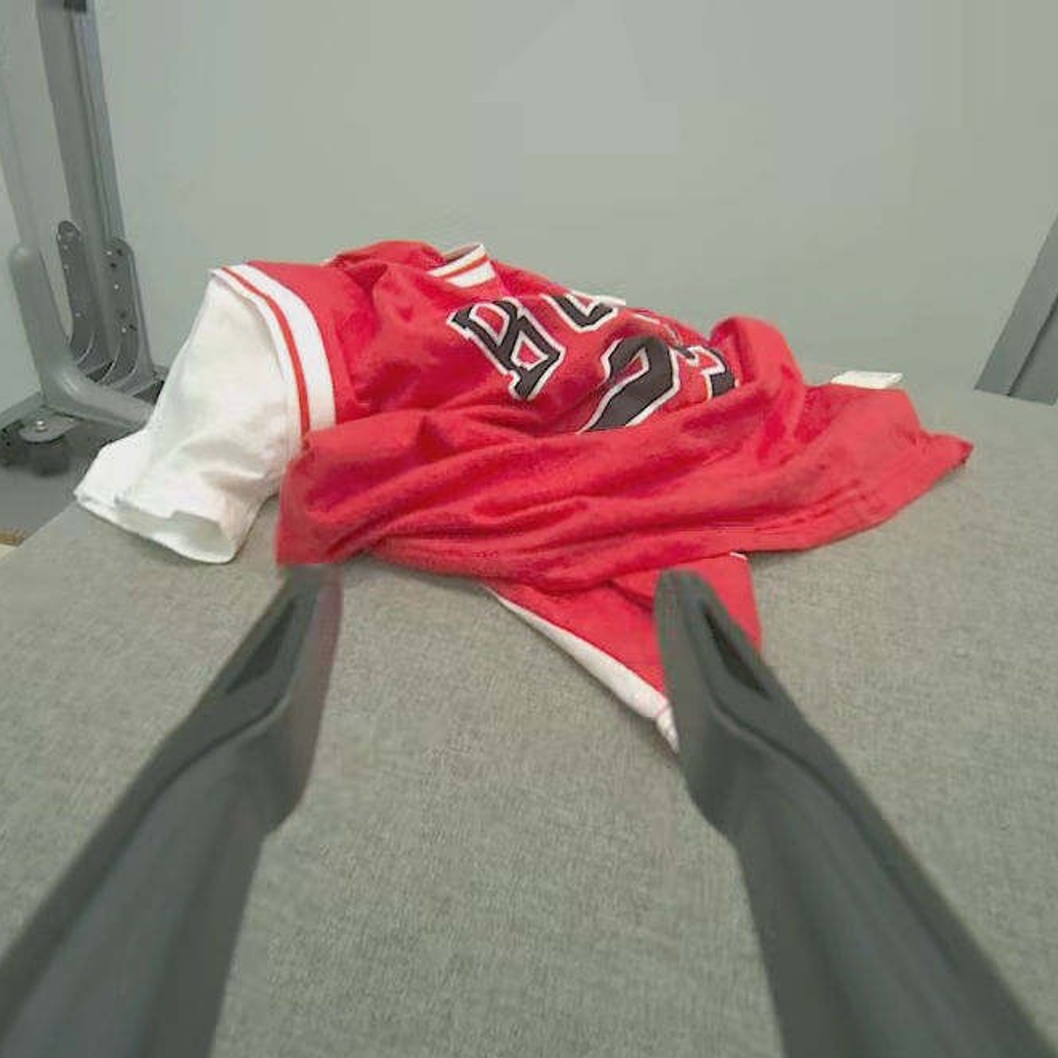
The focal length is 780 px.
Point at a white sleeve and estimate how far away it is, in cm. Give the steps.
Pixel: (184, 477)
Edge pixels: (145, 537), (274, 337)
Apparent span = sqrt((274 - 145)^2 + (537 - 337)^2) = 238 px
Physical span ≈ 9.6 cm
Depth = focal length * physical span / apparent span = 780 * 9.6 / 238 = 31.5 cm
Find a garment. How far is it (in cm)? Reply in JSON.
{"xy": [546, 445], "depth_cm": 28.8}
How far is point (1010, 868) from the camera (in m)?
0.210
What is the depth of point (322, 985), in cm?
18.5
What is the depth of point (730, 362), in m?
0.370
